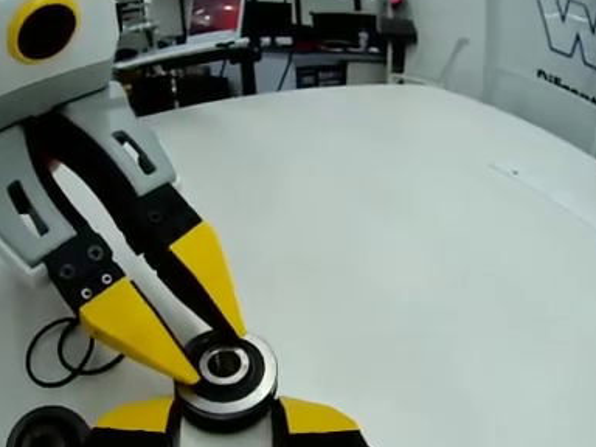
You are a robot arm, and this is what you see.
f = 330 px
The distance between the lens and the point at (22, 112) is 8.1 cm.
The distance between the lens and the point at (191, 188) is 27.3 cm.
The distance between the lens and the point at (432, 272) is 20.0 cm.
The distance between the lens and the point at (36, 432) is 7.3 cm.
